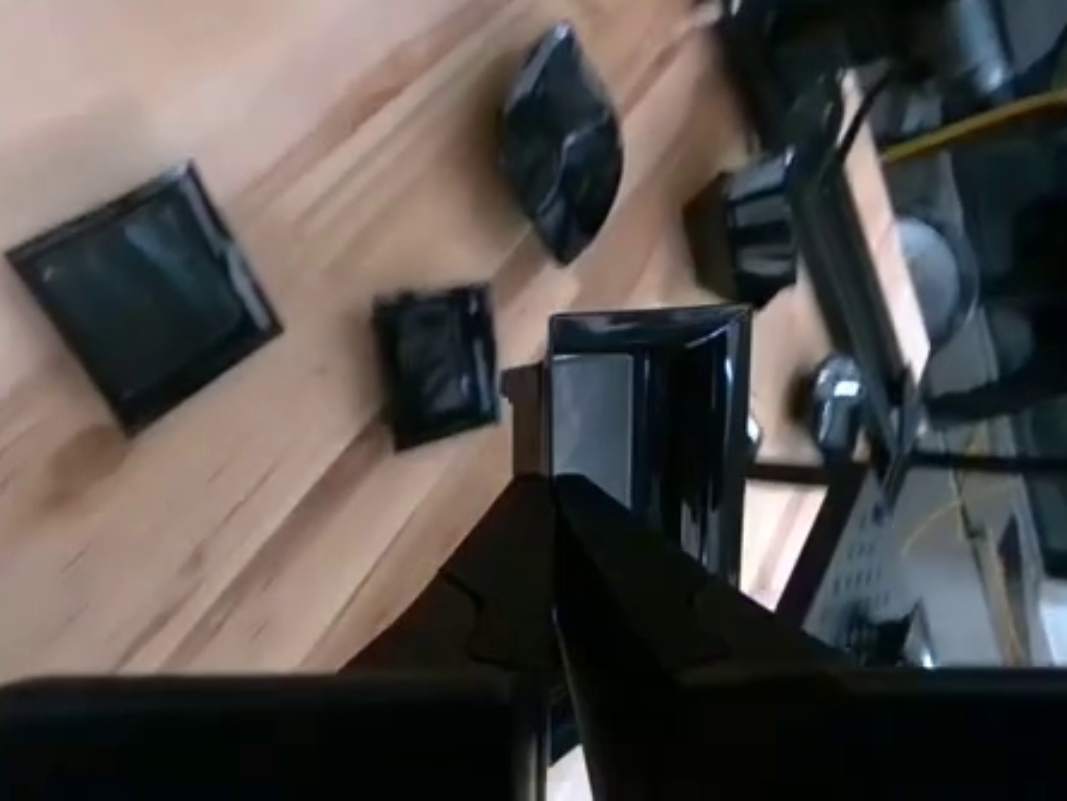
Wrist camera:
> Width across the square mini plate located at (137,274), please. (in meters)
approximately 0.058 m
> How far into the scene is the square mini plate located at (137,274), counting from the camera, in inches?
approximately 9.2 in
